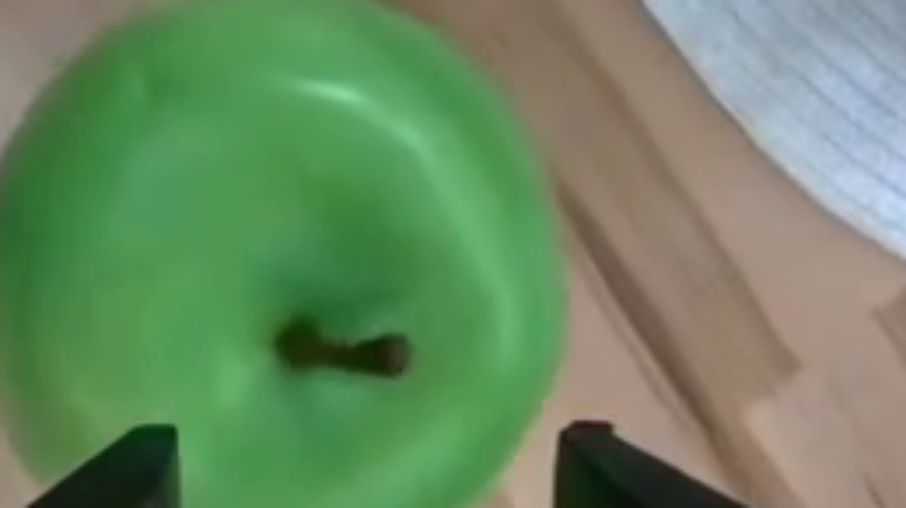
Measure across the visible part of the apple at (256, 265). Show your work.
Actual size: about 7.5 cm
Edges: (14, 134), (534, 416)
Apparent size = sqrt((534 - 14)^2 + (416 - 134)^2) = 592 px
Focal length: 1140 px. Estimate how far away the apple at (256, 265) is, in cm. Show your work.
Distance = focal length * actual size / apparent size = 1140 * 7.5 / 592 = 14.4 cm
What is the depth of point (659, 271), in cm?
20.5
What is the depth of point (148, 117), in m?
0.134
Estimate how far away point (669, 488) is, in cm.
8.9
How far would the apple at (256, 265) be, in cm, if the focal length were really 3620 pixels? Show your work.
Distance = focal length * actual size / apparent size = 3620 * 7.5 / 592 = 45.9 cm
